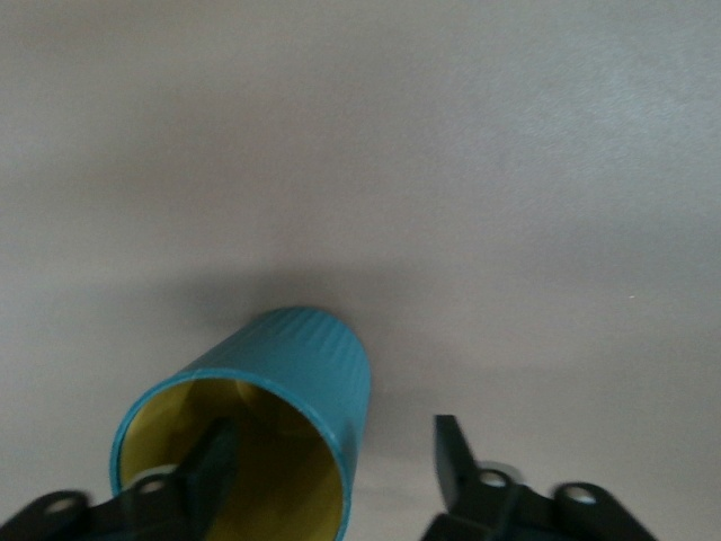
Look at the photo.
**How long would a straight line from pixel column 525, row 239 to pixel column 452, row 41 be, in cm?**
~9.6 centimetres

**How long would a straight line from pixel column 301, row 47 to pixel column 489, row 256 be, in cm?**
~13.1 centimetres

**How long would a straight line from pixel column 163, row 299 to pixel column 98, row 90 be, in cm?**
~10.8 centimetres

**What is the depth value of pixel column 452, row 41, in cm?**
Somewhere near 19.4 centimetres.

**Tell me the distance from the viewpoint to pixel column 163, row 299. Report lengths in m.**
Its depth is about 0.228 metres.

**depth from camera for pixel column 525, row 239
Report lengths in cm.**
I'd estimate 20.3 centimetres.

